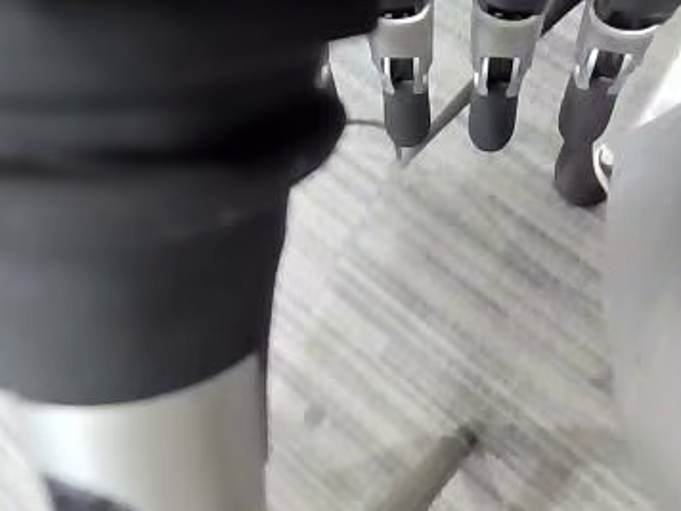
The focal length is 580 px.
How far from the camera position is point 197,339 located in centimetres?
7.2

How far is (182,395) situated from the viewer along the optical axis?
76mm

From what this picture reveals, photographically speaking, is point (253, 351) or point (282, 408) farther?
point (282, 408)

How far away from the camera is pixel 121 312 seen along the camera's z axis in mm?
66

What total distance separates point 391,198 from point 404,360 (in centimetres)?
18.2

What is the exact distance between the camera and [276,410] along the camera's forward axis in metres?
0.720

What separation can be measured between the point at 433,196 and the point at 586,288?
18.6 centimetres

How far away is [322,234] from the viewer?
68.1 centimetres

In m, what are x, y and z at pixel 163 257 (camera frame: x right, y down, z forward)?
(-0.018, 0.000, 0.064)

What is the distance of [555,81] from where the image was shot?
55.7cm

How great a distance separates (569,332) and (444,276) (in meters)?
0.141

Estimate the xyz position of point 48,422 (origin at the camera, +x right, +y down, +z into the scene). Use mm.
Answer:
(-34, 19, 73)

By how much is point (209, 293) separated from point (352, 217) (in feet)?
1.956

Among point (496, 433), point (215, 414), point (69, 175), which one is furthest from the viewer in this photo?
point (496, 433)

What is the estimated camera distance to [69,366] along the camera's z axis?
2.69 inches

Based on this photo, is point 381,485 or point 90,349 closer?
point 90,349

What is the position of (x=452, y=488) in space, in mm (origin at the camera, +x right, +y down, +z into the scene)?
(122, 252, 620)

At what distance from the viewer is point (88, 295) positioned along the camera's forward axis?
0.209 ft

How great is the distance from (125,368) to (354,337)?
605mm

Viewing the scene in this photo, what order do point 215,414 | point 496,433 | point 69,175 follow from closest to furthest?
point 69,175 < point 215,414 < point 496,433

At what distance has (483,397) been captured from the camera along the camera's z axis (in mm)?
601

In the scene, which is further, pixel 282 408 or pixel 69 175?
pixel 282 408

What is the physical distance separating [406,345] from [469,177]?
0.647 feet
